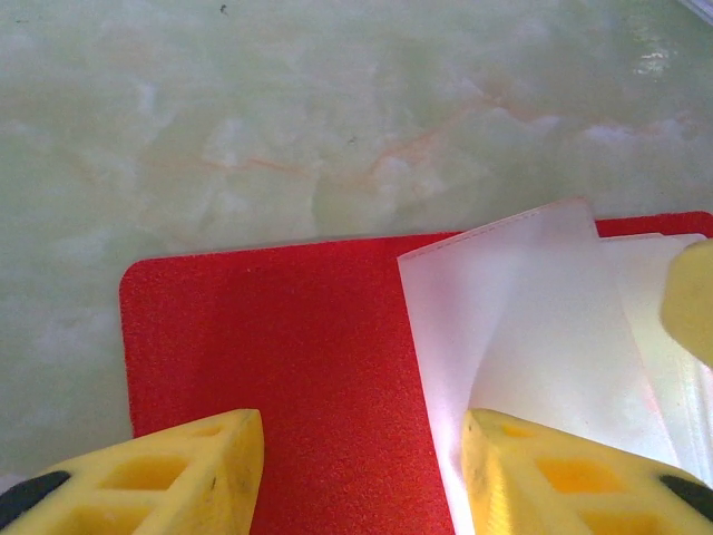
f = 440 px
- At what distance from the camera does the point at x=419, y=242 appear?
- About 0.109m.
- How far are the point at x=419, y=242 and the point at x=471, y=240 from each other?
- About 0.014m.
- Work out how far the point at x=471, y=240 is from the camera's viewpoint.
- About 0.112m.
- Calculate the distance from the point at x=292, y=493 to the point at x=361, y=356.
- About 0.033m.
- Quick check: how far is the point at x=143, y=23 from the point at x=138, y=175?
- About 0.036m.
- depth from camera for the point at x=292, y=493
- About 0.096m.
